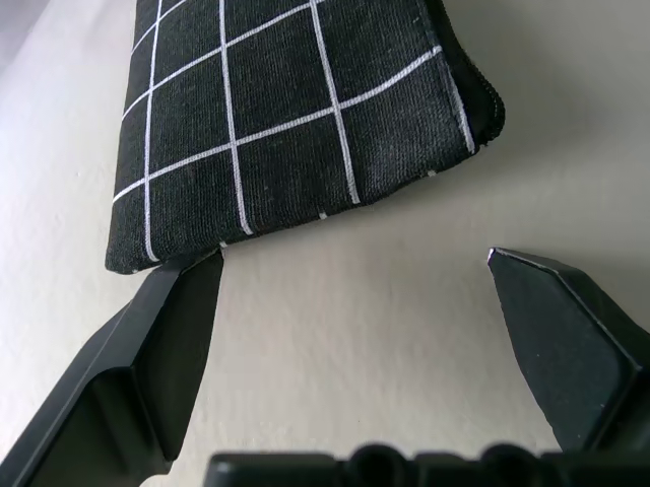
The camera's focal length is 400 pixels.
Input: camera to the surface at (248, 462) distance pls
Tell me briefly.
Output: In camera coordinates, the surface at (248, 462) has a depth of 47 millimeters.
Input: what is distance between the surface at (283, 237) and the surface at (457, 308)
Tell me briefly.
Output: A string stretched from the surface at (283, 237) to the surface at (457, 308) would measure 57 millimeters.
Input: Find the depth of the surface at (283, 237). Tell me briefly.
Output: The distance between the lens and the surface at (283, 237) is 129 millimeters.
Input: what's the real distance the surface at (378, 406) to the surface at (304, 329)
Tell me briefly.
Output: Taking depth into account, the surface at (378, 406) and the surface at (304, 329) are 30 millimeters apart.
Input: What is the distance between the camera and the surface at (378, 406)? Tell me briefly.
Output: The distance from the camera to the surface at (378, 406) is 105 millimeters.
Input: What's the distance to the surface at (396, 262) from the camera position? Tell me briefly.
Output: The surface at (396, 262) has a depth from the camera of 114 millimeters.
